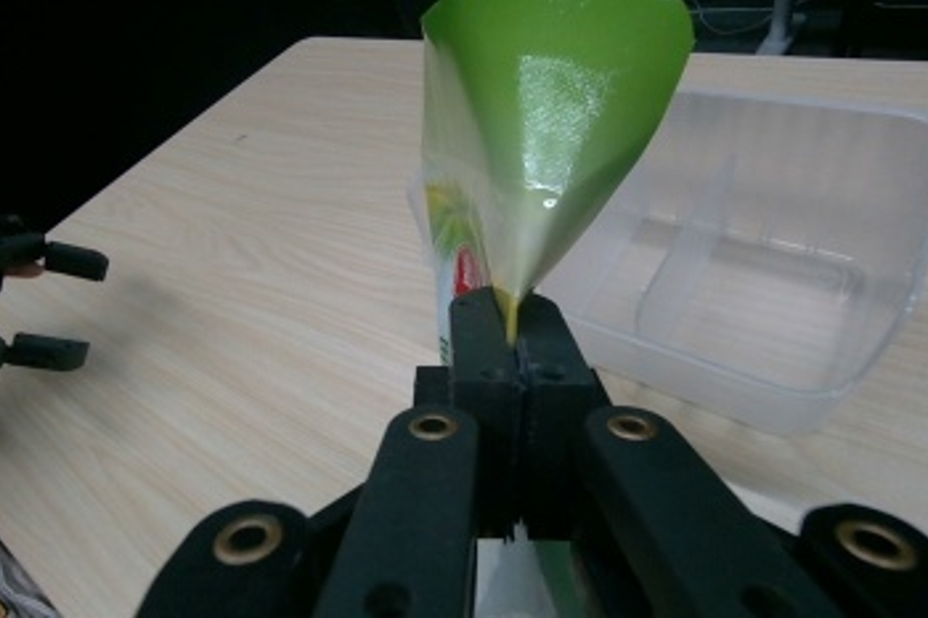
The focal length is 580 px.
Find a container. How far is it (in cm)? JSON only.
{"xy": [735, 282], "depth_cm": 33.6}
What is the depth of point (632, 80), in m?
0.095
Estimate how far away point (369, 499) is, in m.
0.059
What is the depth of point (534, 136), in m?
0.098
